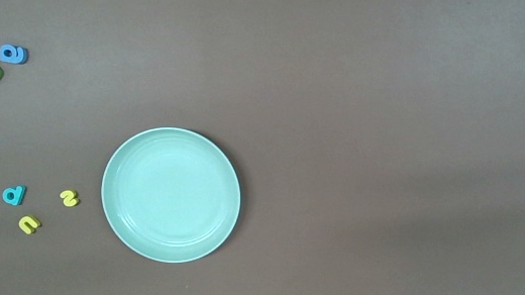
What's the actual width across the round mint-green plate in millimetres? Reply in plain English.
It's about 198 mm across.
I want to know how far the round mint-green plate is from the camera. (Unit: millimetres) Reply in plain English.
576 mm.
